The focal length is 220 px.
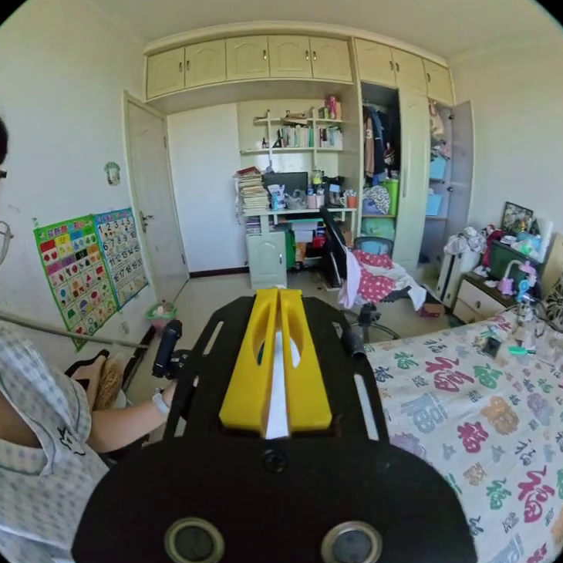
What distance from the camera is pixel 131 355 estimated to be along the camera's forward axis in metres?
1.241

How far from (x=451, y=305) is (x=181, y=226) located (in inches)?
116.61

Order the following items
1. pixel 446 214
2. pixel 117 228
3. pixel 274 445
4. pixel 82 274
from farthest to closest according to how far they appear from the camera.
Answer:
pixel 446 214 > pixel 117 228 > pixel 82 274 > pixel 274 445

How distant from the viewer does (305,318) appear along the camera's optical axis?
0.094 meters

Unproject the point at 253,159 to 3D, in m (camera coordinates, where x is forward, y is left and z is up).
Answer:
(2.166, 0.300, 1.342)

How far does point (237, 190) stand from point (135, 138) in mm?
1044

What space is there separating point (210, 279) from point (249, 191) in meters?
1.259

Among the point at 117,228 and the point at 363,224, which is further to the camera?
the point at 363,224

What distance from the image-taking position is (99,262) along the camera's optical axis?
3.270 ft

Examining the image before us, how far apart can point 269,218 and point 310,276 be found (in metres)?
0.863

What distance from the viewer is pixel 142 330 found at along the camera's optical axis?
4.705 ft

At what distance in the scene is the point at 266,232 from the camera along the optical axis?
204.4 cm

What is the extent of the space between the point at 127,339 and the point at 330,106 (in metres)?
2.877

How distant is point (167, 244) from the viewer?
2.032m

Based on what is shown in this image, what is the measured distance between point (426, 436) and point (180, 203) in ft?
9.092

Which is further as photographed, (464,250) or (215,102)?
(215,102)

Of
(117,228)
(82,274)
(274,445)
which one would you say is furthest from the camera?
(117,228)

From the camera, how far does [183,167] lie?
6.957ft

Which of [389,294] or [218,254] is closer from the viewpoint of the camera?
[389,294]

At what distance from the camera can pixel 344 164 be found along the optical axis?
2104 mm

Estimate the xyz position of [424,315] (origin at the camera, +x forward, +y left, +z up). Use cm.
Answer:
(168.7, -128.3, -28.4)

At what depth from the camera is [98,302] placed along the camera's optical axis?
3.175 ft

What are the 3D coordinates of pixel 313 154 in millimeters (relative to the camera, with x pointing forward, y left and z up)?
(2152, -356, 1391)
